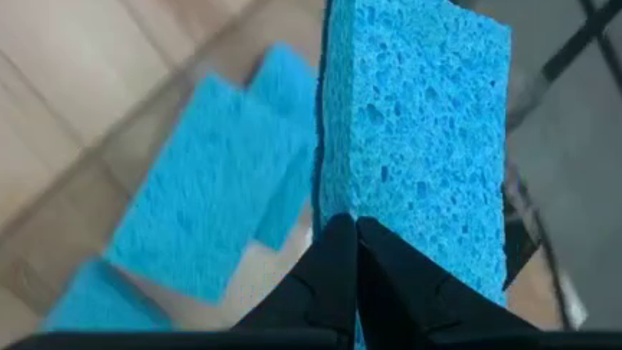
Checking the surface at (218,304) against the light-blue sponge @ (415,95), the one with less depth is the light-blue sponge @ (415,95).
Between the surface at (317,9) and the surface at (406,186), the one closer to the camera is the surface at (406,186).
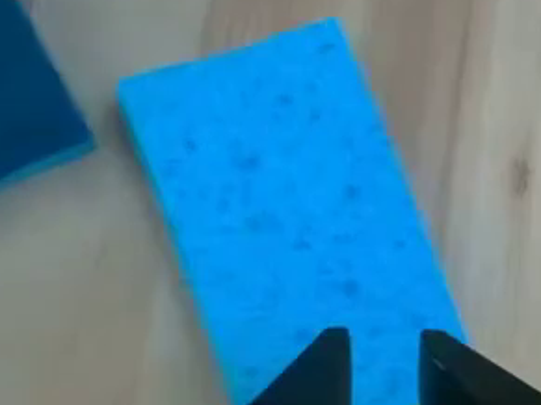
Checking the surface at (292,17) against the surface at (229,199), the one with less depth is the surface at (229,199).
